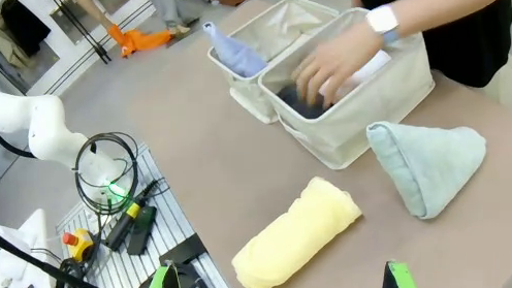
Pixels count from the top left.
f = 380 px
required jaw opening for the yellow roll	8 cm
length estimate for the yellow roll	22 cm
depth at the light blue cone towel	50 cm
